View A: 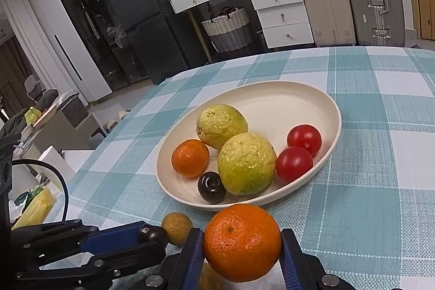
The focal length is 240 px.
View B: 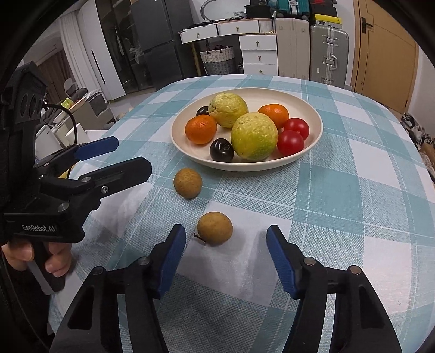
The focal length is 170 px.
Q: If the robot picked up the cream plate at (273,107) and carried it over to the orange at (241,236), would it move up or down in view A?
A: Down.
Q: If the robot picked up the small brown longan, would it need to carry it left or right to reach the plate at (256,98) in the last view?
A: Right.
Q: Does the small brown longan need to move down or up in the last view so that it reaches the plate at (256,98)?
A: Up.
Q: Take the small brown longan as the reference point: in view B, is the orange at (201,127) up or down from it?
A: Up.
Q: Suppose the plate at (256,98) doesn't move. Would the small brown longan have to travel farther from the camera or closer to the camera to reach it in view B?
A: Farther.
